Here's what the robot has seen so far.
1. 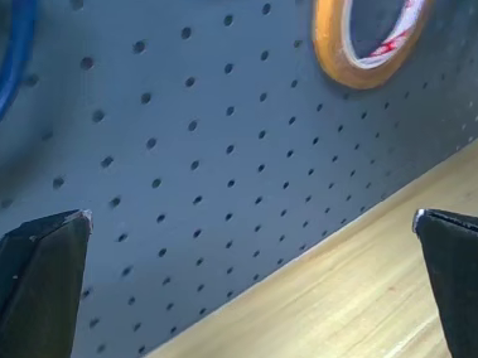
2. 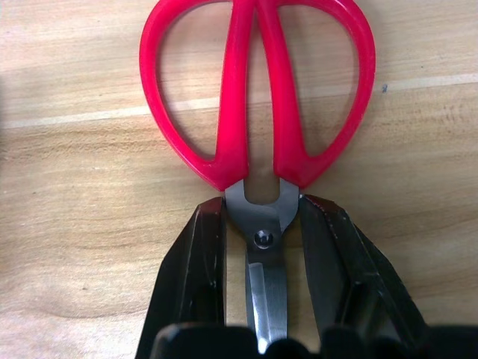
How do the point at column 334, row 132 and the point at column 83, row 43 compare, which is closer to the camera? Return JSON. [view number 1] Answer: {"value": "point at column 83, row 43"}
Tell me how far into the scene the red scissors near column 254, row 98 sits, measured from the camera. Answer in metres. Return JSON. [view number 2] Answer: {"value_m": 0.116}
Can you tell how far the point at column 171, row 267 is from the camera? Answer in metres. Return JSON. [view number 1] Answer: {"value_m": 0.302}
